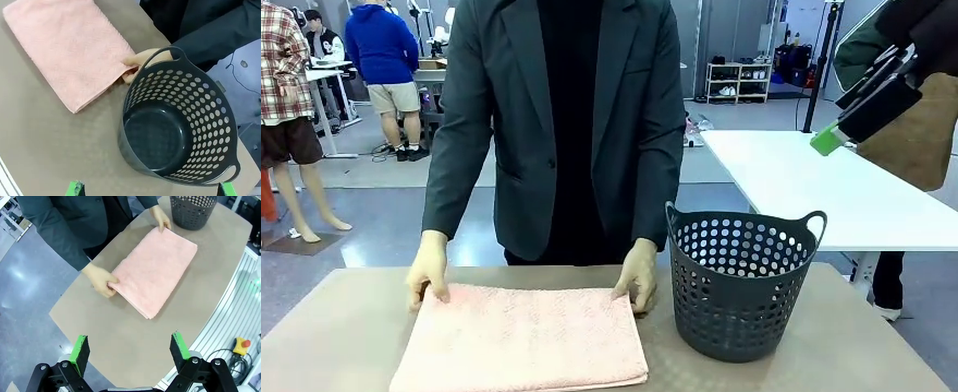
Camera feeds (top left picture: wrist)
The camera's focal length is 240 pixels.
<question>Say which is nearer to the lens: the basket seen at x=207, y=111 or the towel seen at x=66, y=40.</question>
<answer>the basket</answer>
<question>how far away is the spot at x=188, y=145 from the camera in this shot
No need to be exact.</question>
<answer>609 mm</answer>
<question>What distance separates the spot at x=184, y=98 from the camera? No need to be exact.</question>
<answer>577 mm</answer>
